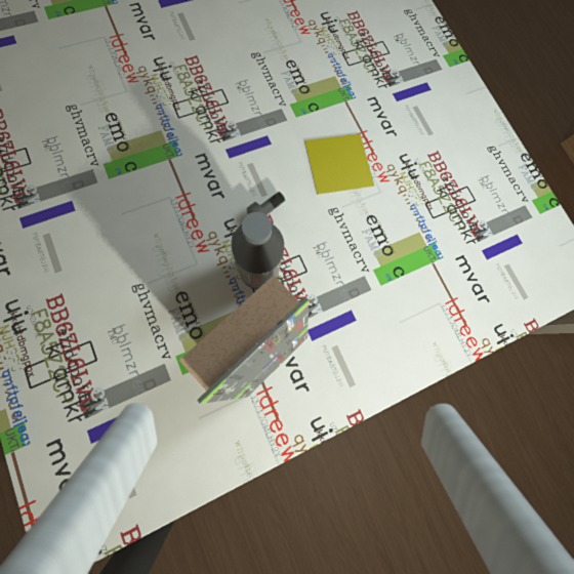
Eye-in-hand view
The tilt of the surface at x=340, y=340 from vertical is 90°.
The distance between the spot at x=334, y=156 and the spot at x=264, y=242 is 302 millimetres.
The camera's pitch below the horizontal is 78°.
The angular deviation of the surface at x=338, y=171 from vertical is 90°.
